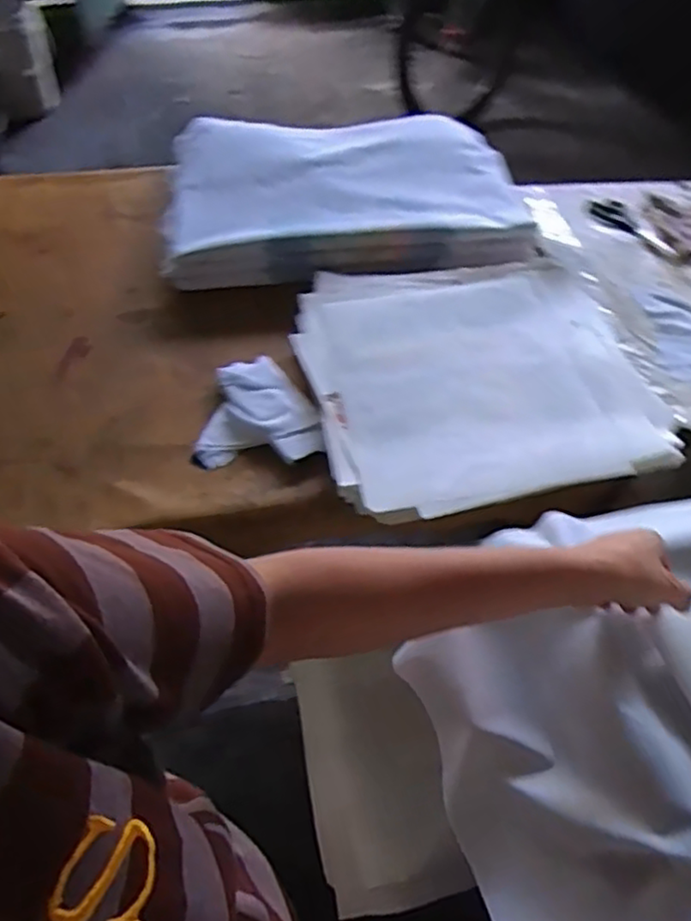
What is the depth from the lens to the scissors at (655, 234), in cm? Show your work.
Opposite edges: (588, 202), (690, 236)
Real size parallel to the image plane ≈ 19.9 cm
Size in the image = √((690 - 588)² + (236 - 202)²) = 108 px
Focal length ≈ 680 px
Distance from the camera = focal length × real size / size in the image = 680 × 19.9 / 108 = 125.3 cm
